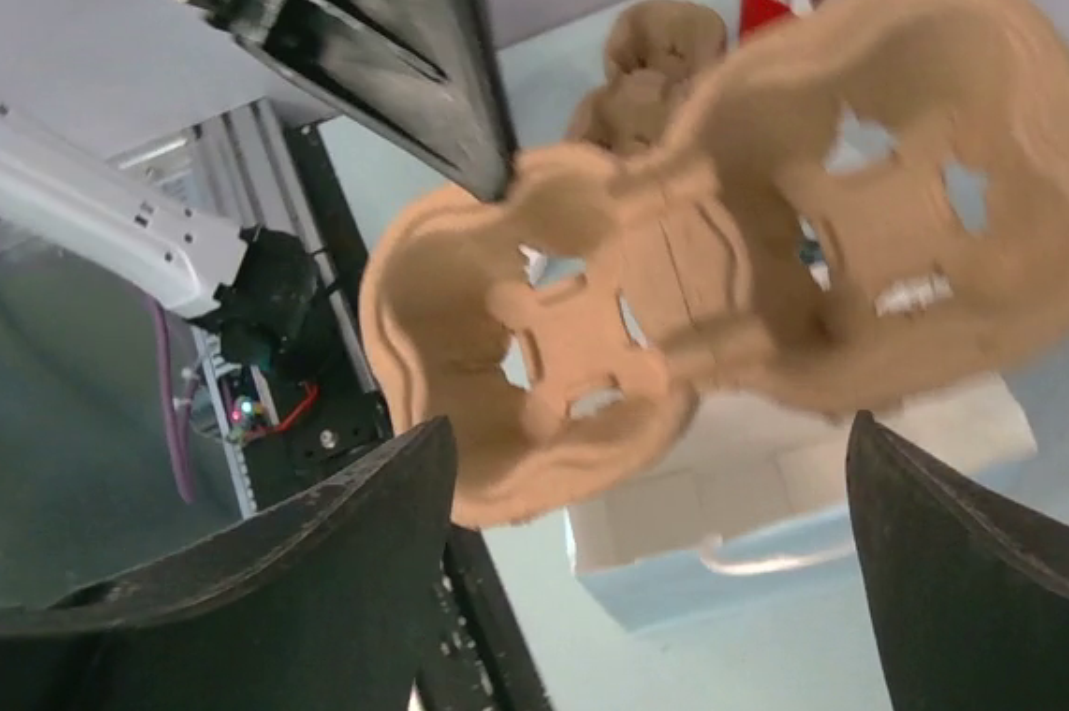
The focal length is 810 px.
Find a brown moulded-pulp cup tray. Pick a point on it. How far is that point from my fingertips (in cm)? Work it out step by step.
Where the fingertips would meet: at (647, 432), depth ~ 14.9 cm
Brown moulded-pulp cup tray: at (927, 55), depth ~ 21.4 cm
Ahead = object depth - fingertip depth = 21.4 - 14.9 = 6.5 cm
Right of the fingertips ~ 7.4 cm
Down from the fingertips ~ -9.3 cm
Total distance = sqrt(ahead**2 + right**2 + down**2) = sqrt(6.5**2 + 7.4**2 + (-9.3)**2) = 13.5 cm
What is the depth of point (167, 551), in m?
0.62
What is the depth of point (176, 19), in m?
0.72
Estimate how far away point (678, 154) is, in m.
0.22
